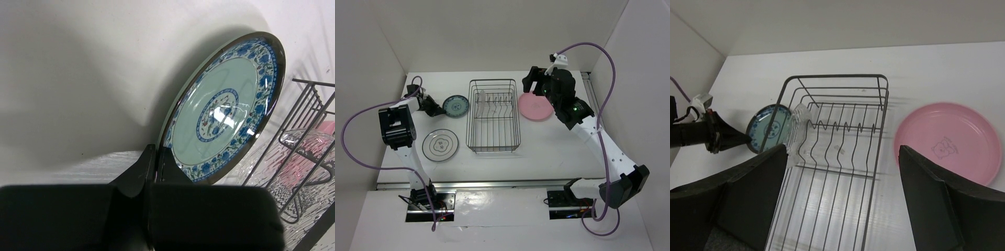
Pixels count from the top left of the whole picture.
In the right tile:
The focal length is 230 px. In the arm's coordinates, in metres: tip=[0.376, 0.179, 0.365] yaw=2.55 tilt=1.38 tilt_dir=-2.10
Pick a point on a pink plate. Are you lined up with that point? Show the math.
Pink plate: at (951, 143)
Going straight down, the gripper lands at: (905, 211)
Offset right in the picture ≈ 0.108 m
Offset up in the picture ≈ 0.127 m
Picture right, in the arm's axes = (cos(yaw), sin(yaw)) = (cos(2.55), sin(2.55)) = (-0.830, 0.558)
Picture up, in the arm's axes = (-sin(yaw), cos(yaw)) = (-0.558, -0.830)
Move = offset right × picture right + offset up × picture up = 0.108 × (-0.830, 0.558) + 0.127 × (-0.558, -0.830) = (-0.161, -0.045) m
Target = tip + move = (0.376, 0.179) + (-0.161, -0.045) = (0.215, 0.134) m
Distance to move = √((-0.161)² + (-0.045)²) = 0.167 m
Lined up (within 0.02 m)? 0.167 ≥ 0.02, so no
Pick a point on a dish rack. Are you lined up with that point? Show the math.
Dish rack: at (883, 123)
Going straight down, the gripper lands at: (905, 211)
Offset right in the picture ≈ -0.020 m
Offset up in the picture ≈ 0.161 m
Picture right, in the arm's axes = (cos(yaw), sin(yaw)) = (cos(2.55), sin(2.55)) = (-0.830, 0.558)
Picture up, in the arm's axes = (-sin(yaw), cos(yaw)) = (-0.558, -0.830)
Move = offset right × picture right + offset up × picture up = -0.020 × (-0.830, 0.558) + 0.161 × (-0.558, -0.830) = (-0.073, -0.145) m
Target = tip + move = (0.376, 0.179) + (-0.073, -0.145) = (0.303, 0.034) m
Distance to move = √((-0.073)² + (-0.145)²) = 0.162 m
Lined up (within 0.02 m)? 0.162 ≥ 0.02, so no
